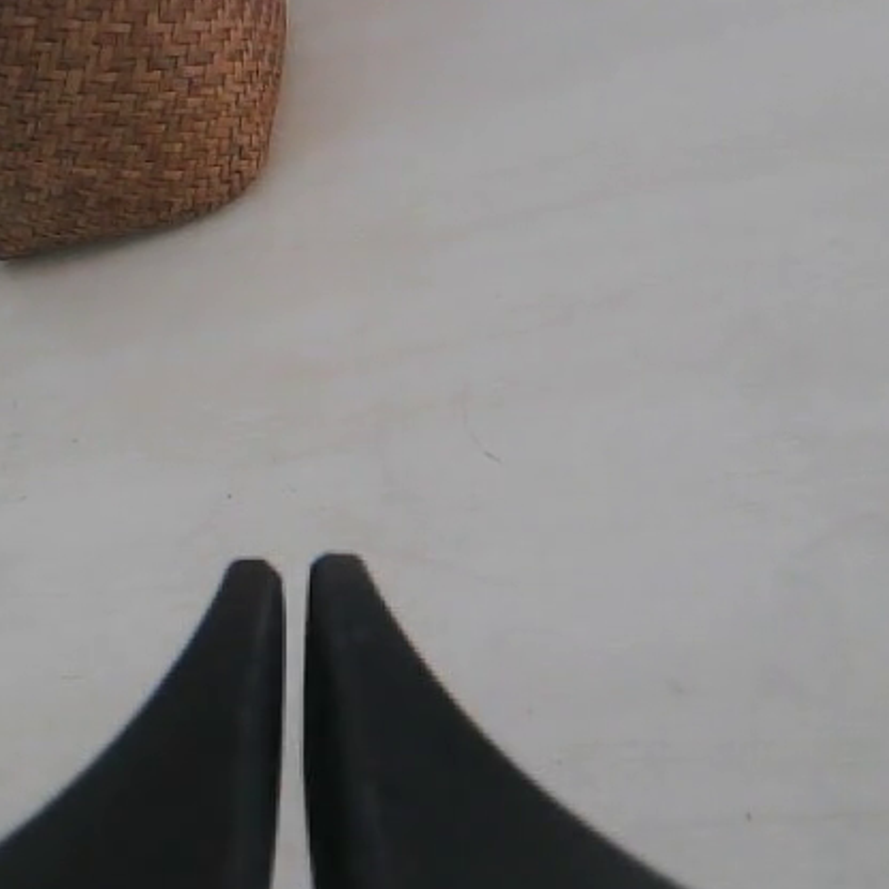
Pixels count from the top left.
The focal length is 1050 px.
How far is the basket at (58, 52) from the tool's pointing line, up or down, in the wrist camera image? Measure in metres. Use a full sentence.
In the gripper's frame, the basket sits relative to its pointing line, up or down, at 0.037 meters up.
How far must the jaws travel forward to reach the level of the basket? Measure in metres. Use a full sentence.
The approach depth from the fingertips to the basket is about 0.332 meters.
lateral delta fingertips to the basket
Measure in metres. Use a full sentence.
Relative to the jaws, the side-to-side position of the basket is 0.089 meters to the left.
